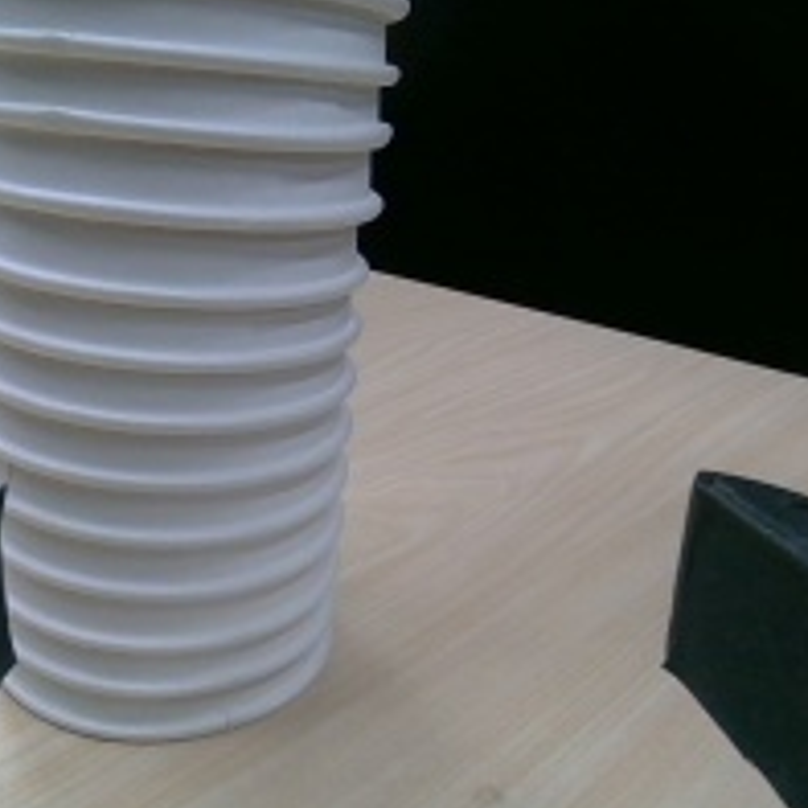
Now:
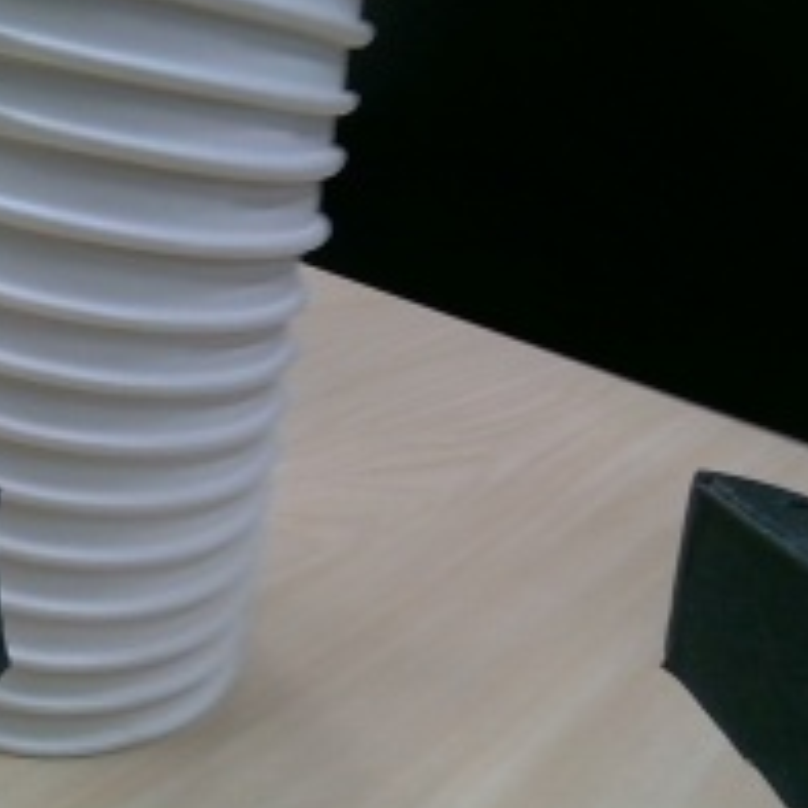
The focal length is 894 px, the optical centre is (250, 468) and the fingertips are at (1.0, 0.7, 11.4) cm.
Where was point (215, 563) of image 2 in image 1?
[298, 541]
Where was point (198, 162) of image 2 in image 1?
[246, 139]
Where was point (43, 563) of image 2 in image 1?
[126, 547]
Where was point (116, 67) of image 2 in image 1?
[162, 55]
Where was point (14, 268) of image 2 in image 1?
[79, 260]
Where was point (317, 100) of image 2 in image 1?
[360, 71]
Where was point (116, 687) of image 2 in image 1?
[210, 668]
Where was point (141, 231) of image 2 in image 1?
[196, 211]
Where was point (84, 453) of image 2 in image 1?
[157, 434]
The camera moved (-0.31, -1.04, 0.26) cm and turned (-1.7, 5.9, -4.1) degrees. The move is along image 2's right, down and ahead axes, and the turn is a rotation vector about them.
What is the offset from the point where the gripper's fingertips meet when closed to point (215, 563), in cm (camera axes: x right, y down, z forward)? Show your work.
Match in image 1: (298, 541)
Lens distortion: small
Without the rotation = (298, 541) rotated by (1.7, -5.9, 4.1) degrees = (202, 514)
Shift in y = 514 - 563 = -49 px
Pixels from centre = 514 - 468 = 46 px
Depth = (focal length × move down - pixels from centre × move ahead) / shift = (894 × (-1.04) - 46 × 0.26) / (-49) = (-929.76 - 11.96) / (-49) = -941.72 / (-49) = 19.2 cm
Right of the camera = (x - centre x) × depth / focal length = (215 - 250) × 19.2 / 894 = -0.8 cm
Down from the camera = (y - centre y) × depth / focal length = (563 - 468) × 19.2 / 894 = 2.0 cm
Offset = (right, down, depth) - fingertips = (-0.8, 2.0, 19.2) - (1.0, 0.7, 11.4) = (-1.8, 1.3, 7.8) cm
If I closed now, would that point be between the fingertips? no
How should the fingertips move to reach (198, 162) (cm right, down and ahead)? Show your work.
Match in image 1: (246, 139)
Lens distortion: small
Without the rotation = (246, 139) rotated by (1.7, -5.9, 4.1) degrees = (178, 104)
Shift in y = 104 - 162 = -58 px
Pixels from centre = 104 - 468 = -364 px
Depth = (focal length × move down - pixels from centre × move ahead) / shift = (894 × (-1.04) - (-364) × 0.26) / (-58) = (-929.76 - (-94.64)) / (-58) = -835.12 / (-58) = 14.4 cm
Right of the camera = (x - centre x) × depth / focal length = (198 - 250) × 14.4 / 894 = -0.8 cm
Down from the camera = (y - centre y) × depth / focal length = (162 - 468) × 14.4 / 894 = -4.9 cm
Offset = (right, down, depth) - fingertips = (-0.8, -4.9, 14.4) - (1.0, 0.7, 11.4) = (-1.8, -5.6, 3.0) cm
If I closed now, would that point be between the fingertips? no
